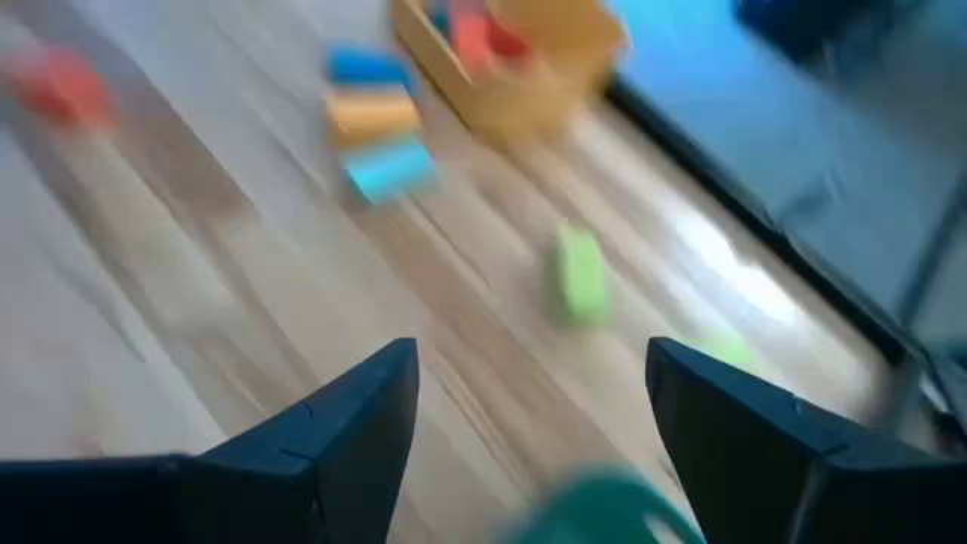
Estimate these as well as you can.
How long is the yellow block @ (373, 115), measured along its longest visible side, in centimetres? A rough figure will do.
The longest side of the yellow block @ (373, 115) is approximately 6 centimetres.
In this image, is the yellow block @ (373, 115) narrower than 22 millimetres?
No
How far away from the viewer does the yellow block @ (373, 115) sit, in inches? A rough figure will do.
The camera sees the yellow block @ (373, 115) at a depth of 14 inches.
